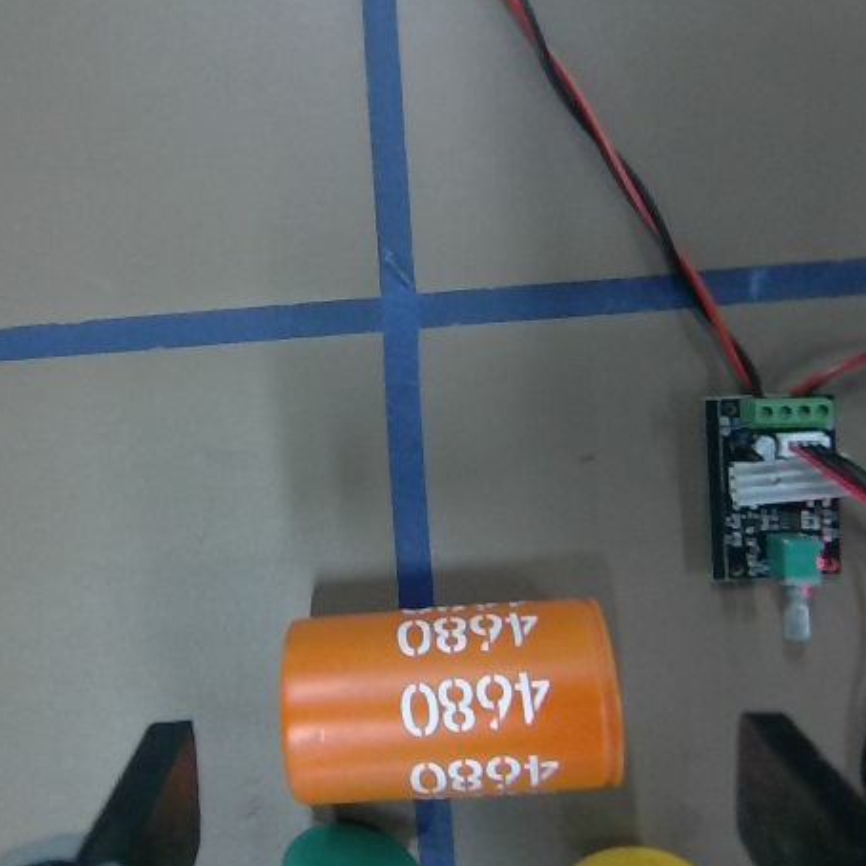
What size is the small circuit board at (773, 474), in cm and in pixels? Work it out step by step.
Actual size ~ 4.9 cm
Endpoints: (770, 397), (778, 578)
Size in pixels = sqrt((778 - 770)**2 + (578 - 397)**2) = 181 px
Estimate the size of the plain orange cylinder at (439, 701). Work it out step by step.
Actual size ~ 7.9 cm
Endpoints: (283, 710), (618, 692)
Size in pixels = sqrt((618 - 283)**2 + (710 - 692)**2) = 335 px
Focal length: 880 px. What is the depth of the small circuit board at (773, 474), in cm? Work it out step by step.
Distance = focal length * actual size / size in pixels = 880 * 4.9 / 181 = 23.8 cm
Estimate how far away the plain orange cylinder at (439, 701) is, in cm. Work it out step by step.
Distance = focal length * actual size / size in pixels = 880 * 7.9 / 335 = 20.8 cm
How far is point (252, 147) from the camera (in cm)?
25.6
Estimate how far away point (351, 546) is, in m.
0.26
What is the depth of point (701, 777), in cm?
24.9
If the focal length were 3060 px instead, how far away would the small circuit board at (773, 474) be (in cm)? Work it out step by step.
Distance = focal length * actual size / size in pixels = 3060 * 4.9 / 181 = 82.8 cm
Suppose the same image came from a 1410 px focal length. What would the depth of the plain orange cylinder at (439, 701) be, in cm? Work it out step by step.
Distance = focal length * actual size / size in pixels = 1410 * 7.9 / 335 = 33.3 cm
